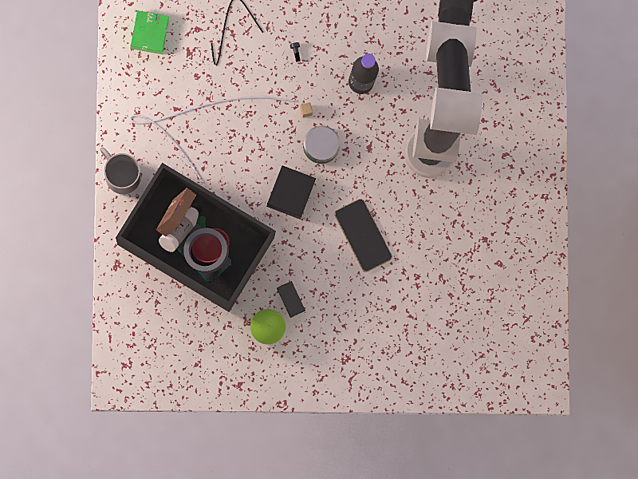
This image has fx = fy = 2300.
1. Does the roll of tape at 191,241 measure less than 0.2 meters from side to side?
Yes
2. Measured side to side, is the box at 149,32 larger than 0.038 meters?
Yes
3. How much distance lies between the box at 149,32 and the roll of tape at 191,241, point to point? Report lengths in m. A rough figure will do. Digits only.
0.5
